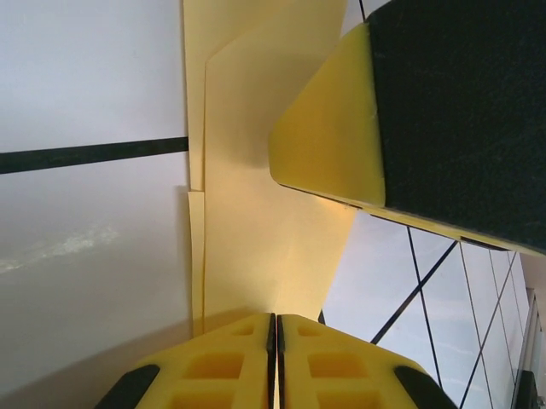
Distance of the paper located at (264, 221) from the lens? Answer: 11.3 centimeters
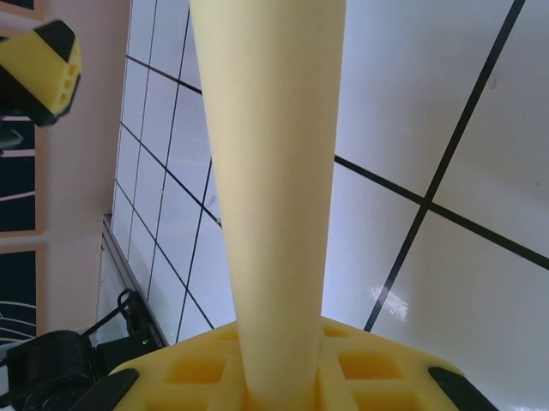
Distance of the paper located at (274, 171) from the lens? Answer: 4.4 centimeters
